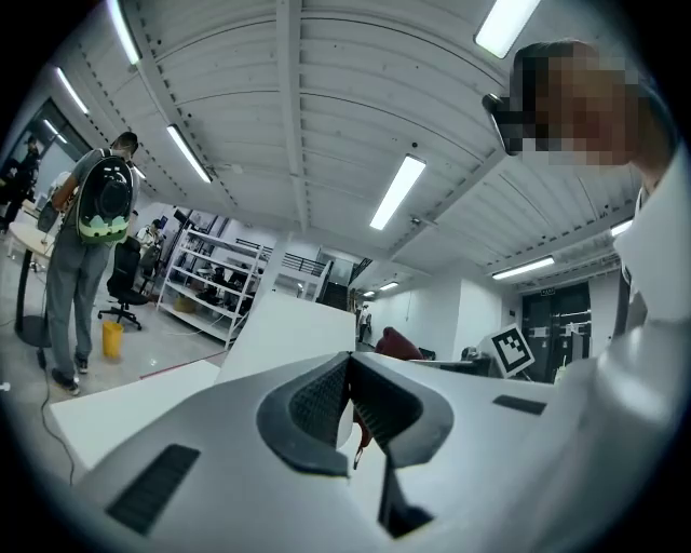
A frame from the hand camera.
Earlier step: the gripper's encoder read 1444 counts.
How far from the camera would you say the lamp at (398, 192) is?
1.57 m.
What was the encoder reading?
1444 counts
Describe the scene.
A wide fisheye view shows a workshop-like room with a corrugated white ceiling and long bright lights. Dark gripper jaws are in the foreground, and a person with a blurred face is close by on the right. On the left, someone wearing a backpack stands at a table near an office chair, a yellow bin and white metal shelves.
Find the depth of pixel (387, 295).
5.51 m.
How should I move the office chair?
Roll it gently on its casters.
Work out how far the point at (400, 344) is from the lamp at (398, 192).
1.73 m.
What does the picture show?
It shows a fisheye view over a gripper in a bright indoor workspace with people, shelves and tables.
